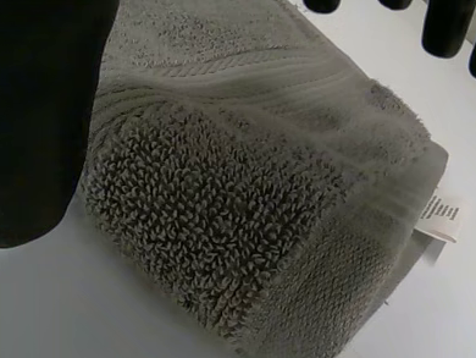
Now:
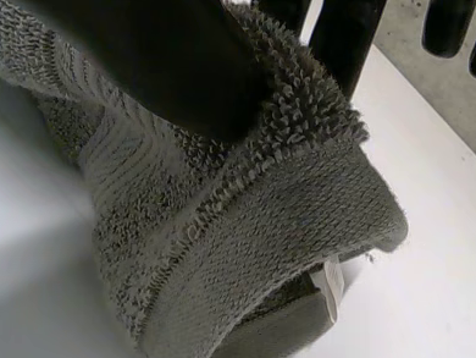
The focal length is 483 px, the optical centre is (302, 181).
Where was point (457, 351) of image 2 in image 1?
out of view
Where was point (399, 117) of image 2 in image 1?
out of view
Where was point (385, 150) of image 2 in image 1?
[473, 118]
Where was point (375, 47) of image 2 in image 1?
hidden
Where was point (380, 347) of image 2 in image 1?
out of view
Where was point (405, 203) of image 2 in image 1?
out of view
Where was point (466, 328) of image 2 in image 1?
out of view
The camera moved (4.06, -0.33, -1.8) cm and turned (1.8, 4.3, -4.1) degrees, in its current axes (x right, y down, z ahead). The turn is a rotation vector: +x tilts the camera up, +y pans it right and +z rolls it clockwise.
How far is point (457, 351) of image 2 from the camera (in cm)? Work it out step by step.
Same point in image 1: out of view, so can't triangulate
Estimated depth ≈ 28.4 cm
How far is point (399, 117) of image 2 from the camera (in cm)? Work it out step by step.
Same point in image 1: out of view, so can't triangulate
Estimated depth ≈ 51.7 cm
